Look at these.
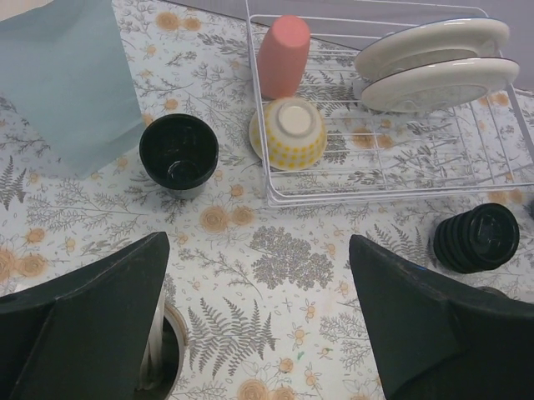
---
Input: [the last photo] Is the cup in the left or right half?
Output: Left.
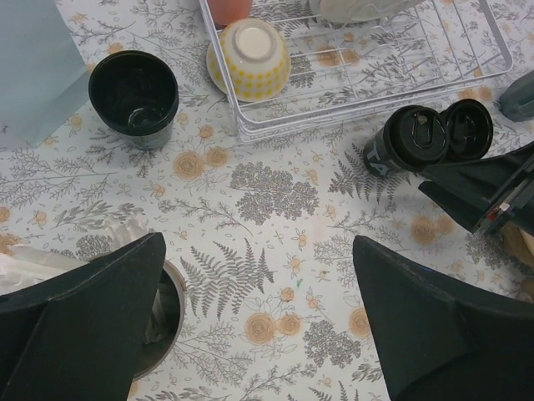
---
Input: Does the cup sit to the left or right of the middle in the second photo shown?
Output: Left.
